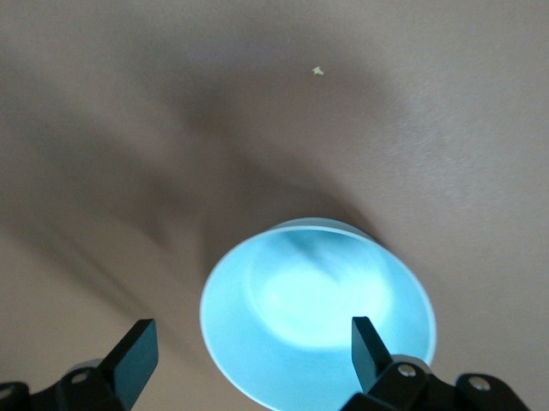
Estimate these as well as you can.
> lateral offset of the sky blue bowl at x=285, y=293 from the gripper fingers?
17 mm to the right
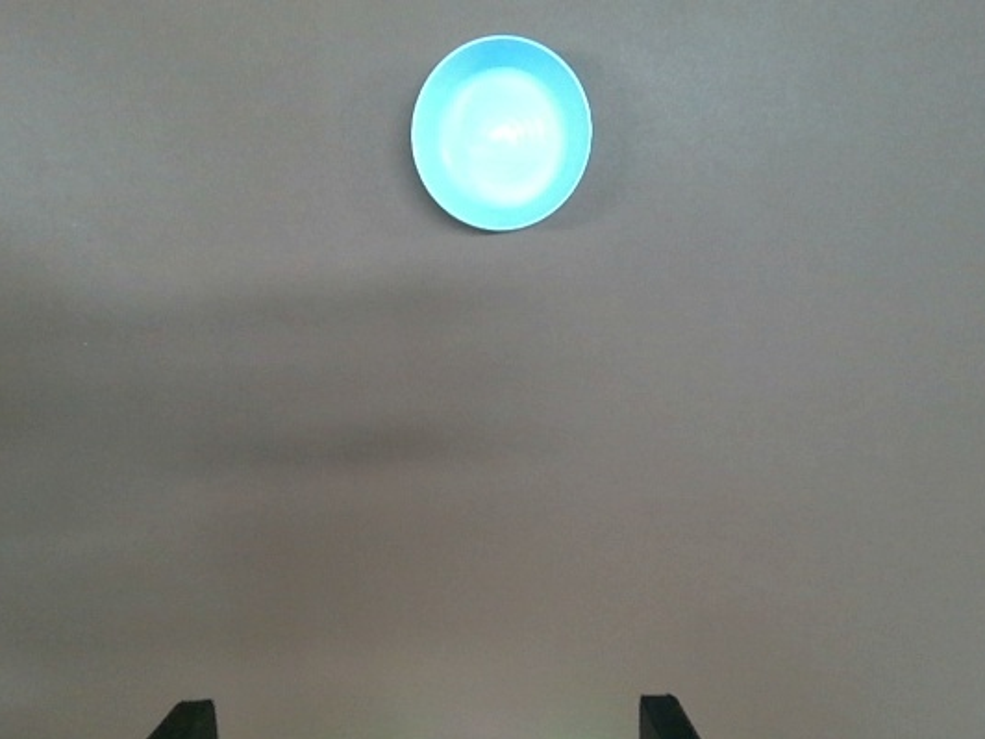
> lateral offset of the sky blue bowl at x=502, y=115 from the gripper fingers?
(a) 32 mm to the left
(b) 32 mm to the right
b
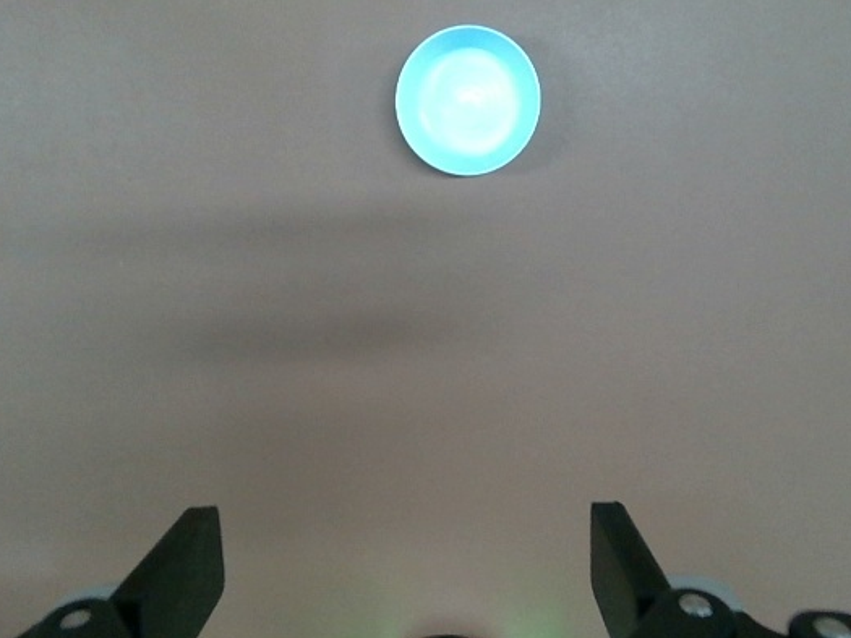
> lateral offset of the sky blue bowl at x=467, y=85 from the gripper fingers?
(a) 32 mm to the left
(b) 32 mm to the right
b
